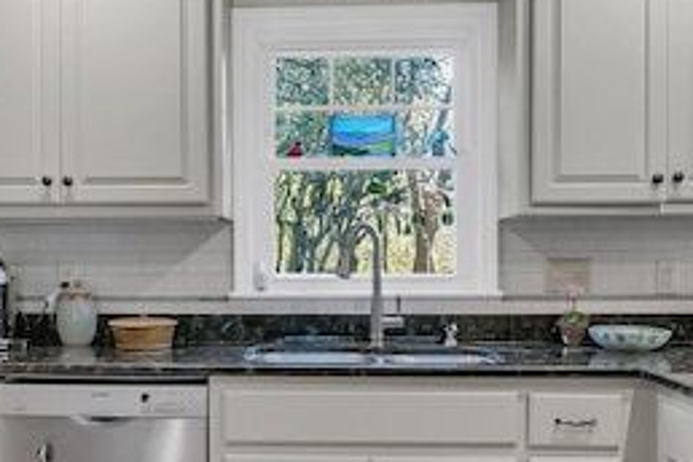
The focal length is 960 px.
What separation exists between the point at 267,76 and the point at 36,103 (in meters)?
0.85

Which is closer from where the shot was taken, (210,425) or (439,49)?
(210,425)

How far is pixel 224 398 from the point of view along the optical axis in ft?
8.83

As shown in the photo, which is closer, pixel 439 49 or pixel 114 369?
pixel 114 369

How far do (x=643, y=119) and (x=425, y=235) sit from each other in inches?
32.4

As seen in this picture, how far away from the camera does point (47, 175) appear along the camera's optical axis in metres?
3.08

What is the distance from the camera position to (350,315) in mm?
3376

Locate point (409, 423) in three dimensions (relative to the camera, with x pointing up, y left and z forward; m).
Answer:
(-0.55, -0.18, 2.70)

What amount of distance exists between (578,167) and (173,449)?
1.55 meters

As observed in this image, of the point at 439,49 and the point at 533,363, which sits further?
the point at 439,49

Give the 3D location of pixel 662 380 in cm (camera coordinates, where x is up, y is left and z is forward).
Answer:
(-40, -82, 258)

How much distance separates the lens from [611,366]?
107 inches

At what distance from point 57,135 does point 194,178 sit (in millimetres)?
470

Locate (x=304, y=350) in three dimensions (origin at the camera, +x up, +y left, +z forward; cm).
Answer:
(-40, 14, 319)

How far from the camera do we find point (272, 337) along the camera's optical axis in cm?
336

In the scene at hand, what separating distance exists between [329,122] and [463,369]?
121 centimetres

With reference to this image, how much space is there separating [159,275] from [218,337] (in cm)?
31

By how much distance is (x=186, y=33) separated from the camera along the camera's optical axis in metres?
3.11

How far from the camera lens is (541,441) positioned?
8.91ft

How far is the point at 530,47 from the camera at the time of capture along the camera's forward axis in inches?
125

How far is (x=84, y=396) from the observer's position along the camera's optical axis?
2664 mm
